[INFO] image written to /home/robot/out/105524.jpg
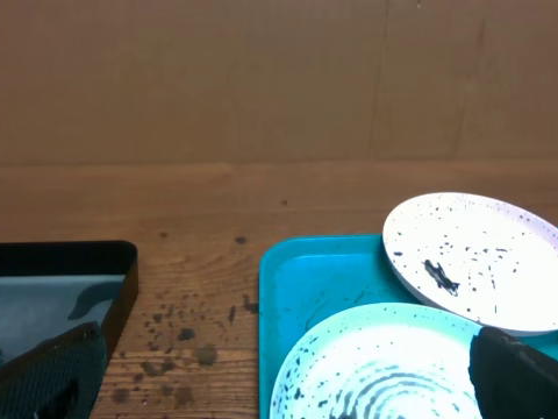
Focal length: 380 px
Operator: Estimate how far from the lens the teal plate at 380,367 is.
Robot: I'd estimate 27.1 cm.
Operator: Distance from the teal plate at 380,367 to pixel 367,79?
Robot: Roughly 43.1 cm.
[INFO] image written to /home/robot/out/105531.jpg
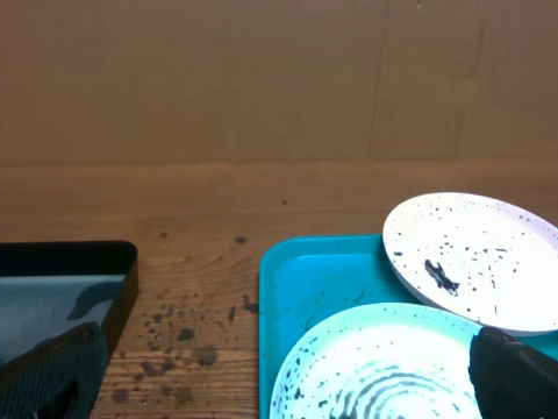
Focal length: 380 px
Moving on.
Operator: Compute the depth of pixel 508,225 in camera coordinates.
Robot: 39.4 cm from the camera.
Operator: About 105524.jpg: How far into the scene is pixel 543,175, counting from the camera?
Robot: Around 56.5 cm.
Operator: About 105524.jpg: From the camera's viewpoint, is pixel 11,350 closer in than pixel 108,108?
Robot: yep
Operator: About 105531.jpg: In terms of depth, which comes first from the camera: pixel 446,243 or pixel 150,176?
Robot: Looks like pixel 446,243.
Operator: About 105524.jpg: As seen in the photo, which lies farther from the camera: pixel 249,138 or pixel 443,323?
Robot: pixel 249,138
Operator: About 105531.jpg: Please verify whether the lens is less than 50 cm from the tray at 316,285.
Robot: yep
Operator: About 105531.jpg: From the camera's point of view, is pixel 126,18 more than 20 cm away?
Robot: yep
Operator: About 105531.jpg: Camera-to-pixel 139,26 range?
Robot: I'd estimate 52.6 cm.
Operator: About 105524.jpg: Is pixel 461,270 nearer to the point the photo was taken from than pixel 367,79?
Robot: yep
